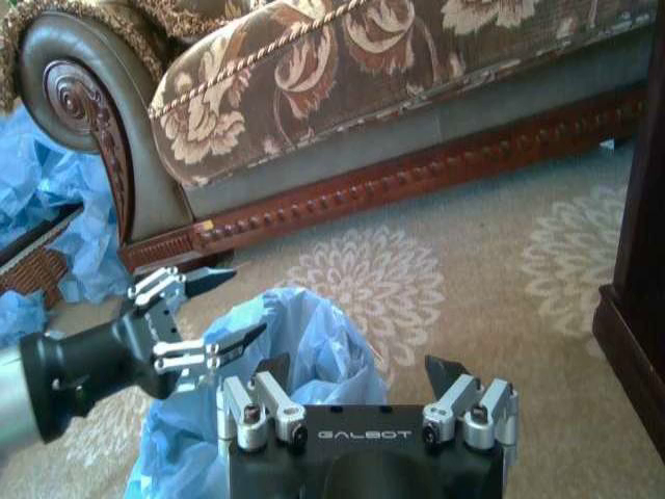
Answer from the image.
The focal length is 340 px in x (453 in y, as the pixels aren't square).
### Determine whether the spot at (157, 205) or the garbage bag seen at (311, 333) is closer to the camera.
Going with the garbage bag seen at (311, 333).

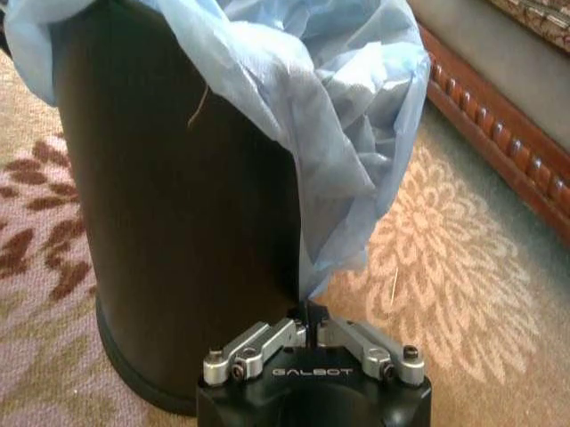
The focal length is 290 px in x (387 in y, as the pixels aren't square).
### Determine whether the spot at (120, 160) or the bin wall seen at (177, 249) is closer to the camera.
Going with the spot at (120, 160).

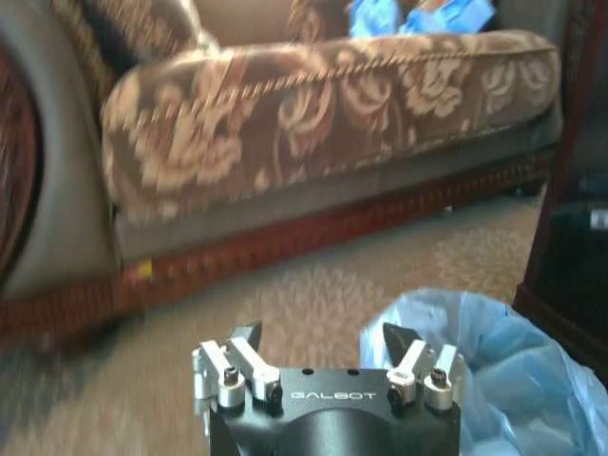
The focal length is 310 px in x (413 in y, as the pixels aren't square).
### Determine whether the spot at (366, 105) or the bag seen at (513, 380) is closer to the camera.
Going with the bag seen at (513, 380).

